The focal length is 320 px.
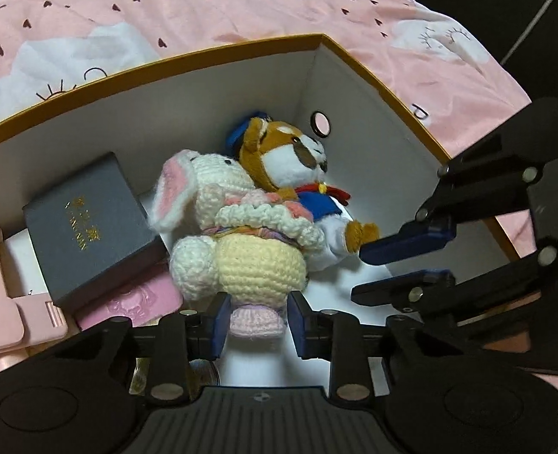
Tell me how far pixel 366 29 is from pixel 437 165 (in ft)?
1.278

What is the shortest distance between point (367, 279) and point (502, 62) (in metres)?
1.904

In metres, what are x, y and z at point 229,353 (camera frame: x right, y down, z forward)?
(-0.031, 0.081, 0.191)

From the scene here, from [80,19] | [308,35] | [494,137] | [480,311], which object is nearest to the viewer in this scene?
[480,311]

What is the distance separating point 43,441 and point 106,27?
12.86 inches

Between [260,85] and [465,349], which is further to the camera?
[260,85]

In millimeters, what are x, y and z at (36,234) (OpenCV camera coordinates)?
(-143, 5, 148)

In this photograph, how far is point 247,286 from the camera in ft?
0.470

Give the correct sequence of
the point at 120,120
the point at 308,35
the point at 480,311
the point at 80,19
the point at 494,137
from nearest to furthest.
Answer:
the point at 480,311
the point at 494,137
the point at 120,120
the point at 308,35
the point at 80,19

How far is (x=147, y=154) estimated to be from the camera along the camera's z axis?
20.2 centimetres

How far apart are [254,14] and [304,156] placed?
279 millimetres

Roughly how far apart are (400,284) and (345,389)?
10.4 cm

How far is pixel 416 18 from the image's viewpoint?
0.428 m

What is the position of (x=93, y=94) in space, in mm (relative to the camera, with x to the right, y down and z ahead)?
(-97, -70, 135)

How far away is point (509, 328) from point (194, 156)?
0.594 ft

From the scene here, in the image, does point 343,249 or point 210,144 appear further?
point 210,144

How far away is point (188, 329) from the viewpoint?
9.8cm

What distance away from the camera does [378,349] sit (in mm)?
92

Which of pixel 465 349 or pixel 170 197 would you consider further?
pixel 170 197

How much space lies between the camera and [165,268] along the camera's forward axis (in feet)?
0.630

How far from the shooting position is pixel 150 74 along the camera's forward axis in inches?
5.88

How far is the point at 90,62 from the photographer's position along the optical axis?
0.729ft

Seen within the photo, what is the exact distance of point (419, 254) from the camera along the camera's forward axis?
0.155 metres
